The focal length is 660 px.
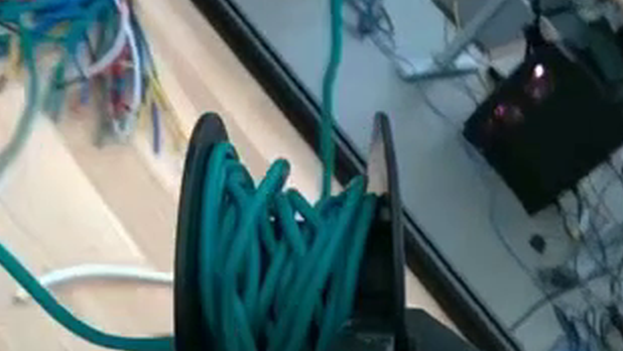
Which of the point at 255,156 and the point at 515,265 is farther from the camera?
the point at 515,265

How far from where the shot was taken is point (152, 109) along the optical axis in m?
0.412

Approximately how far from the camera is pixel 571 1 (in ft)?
7.943

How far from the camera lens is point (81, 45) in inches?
15.97

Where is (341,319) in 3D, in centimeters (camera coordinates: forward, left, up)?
(10.3, -0.5, -2.3)

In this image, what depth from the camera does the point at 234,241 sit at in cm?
11.1

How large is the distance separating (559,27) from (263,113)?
222.7 cm

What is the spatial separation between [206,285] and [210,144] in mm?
26

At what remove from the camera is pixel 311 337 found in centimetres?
10.7

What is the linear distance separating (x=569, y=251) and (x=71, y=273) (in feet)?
7.795

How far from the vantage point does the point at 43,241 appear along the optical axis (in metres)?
0.308

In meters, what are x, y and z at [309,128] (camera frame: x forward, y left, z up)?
(0.488, 0.001, 0.034)

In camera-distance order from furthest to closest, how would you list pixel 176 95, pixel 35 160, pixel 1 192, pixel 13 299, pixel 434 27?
pixel 434 27
pixel 176 95
pixel 35 160
pixel 1 192
pixel 13 299

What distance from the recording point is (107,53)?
40.7 cm

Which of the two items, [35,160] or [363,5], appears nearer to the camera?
[35,160]

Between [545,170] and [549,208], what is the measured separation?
8.33 inches

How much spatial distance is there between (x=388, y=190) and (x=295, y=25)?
2266 mm

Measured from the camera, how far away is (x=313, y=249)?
4.34 inches

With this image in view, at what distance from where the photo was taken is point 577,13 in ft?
7.926

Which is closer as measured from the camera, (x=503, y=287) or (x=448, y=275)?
(x=448, y=275)

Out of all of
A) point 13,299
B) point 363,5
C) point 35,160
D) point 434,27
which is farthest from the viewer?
point 434,27

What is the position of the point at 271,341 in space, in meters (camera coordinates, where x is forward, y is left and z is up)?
(0.107, 0.007, -0.028)

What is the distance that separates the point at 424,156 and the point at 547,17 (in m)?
0.755
